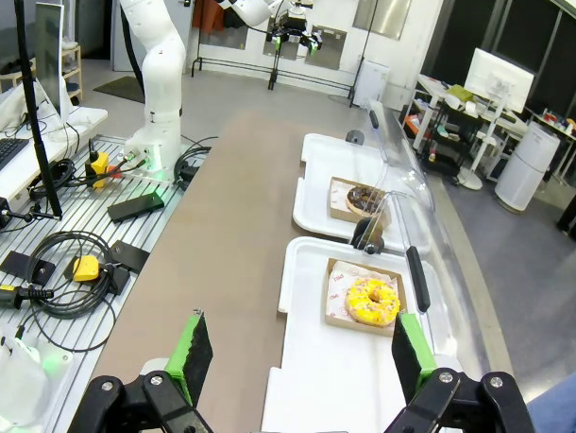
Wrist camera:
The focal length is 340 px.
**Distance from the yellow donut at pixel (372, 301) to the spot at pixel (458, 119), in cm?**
They're about 295.3 centimetres apart.

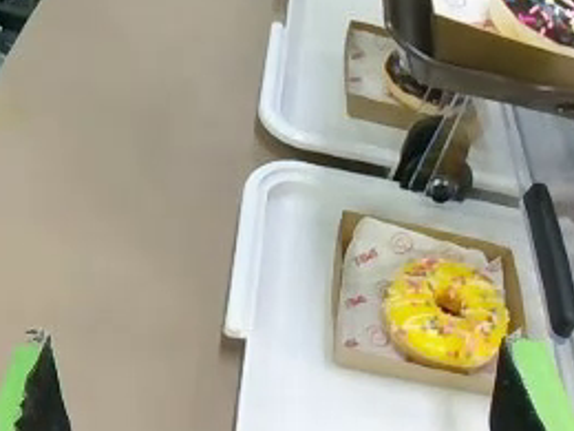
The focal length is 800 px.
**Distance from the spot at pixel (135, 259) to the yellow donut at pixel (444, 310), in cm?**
They're about 22.9 centimetres apart.

